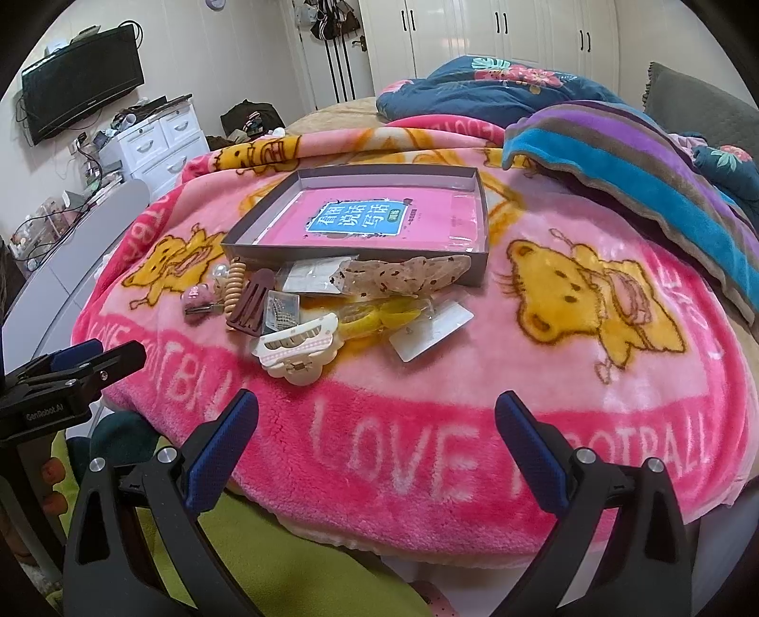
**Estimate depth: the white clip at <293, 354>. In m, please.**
Estimated at 0.21 metres.

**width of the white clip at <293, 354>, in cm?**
Close to 7 centimetres.

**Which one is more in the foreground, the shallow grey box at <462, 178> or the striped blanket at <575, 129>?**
The striped blanket is closest.

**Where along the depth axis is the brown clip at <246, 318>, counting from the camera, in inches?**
Roughly 10 inches from the viewpoint.

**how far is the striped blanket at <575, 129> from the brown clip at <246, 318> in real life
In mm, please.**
475 millimetres or so.

